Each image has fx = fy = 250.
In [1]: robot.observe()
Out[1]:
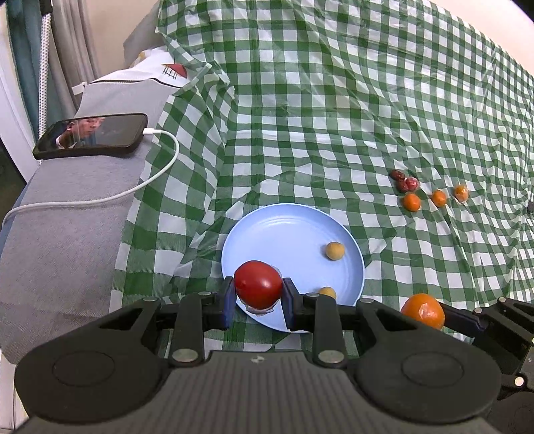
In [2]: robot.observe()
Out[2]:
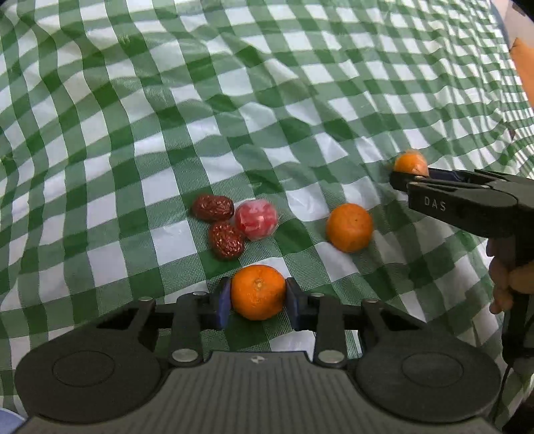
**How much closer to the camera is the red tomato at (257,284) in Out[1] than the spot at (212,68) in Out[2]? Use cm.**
9cm.

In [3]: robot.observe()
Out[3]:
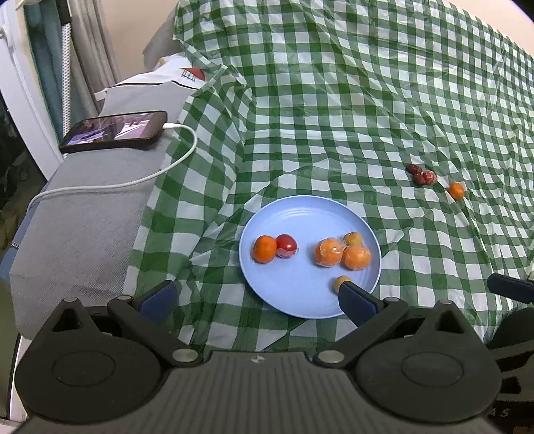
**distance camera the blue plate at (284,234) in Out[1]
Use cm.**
37cm.

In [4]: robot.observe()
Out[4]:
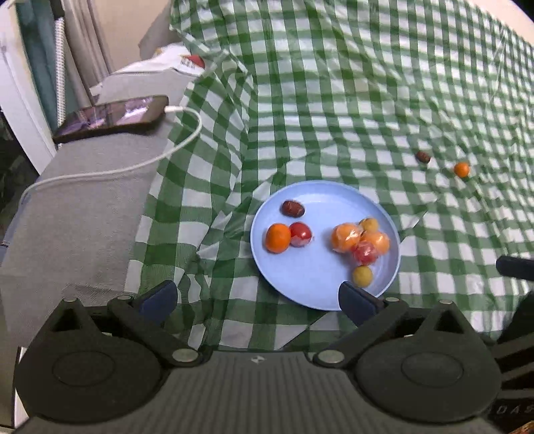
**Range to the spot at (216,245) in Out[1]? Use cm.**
35cm.

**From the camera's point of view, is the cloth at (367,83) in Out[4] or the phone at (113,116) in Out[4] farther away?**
The cloth.

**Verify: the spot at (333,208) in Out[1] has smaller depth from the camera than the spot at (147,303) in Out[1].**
Nope.

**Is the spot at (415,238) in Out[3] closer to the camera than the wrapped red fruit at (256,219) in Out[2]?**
Nope.

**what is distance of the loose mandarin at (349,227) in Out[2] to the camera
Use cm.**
17cm.

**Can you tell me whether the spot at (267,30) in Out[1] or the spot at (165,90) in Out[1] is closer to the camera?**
The spot at (165,90) in Out[1].

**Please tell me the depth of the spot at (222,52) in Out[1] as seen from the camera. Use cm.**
49cm.

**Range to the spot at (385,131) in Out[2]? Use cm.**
26cm.

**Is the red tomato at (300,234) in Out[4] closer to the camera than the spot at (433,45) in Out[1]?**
Yep.

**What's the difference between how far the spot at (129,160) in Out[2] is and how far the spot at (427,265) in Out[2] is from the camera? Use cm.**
4cm.

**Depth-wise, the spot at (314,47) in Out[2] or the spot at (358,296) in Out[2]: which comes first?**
The spot at (358,296) in Out[2].

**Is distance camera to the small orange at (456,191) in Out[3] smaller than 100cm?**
Yep.

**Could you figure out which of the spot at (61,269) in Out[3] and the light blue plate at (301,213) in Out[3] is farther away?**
The light blue plate at (301,213) in Out[3].

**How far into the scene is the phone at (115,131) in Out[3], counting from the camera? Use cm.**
27cm.

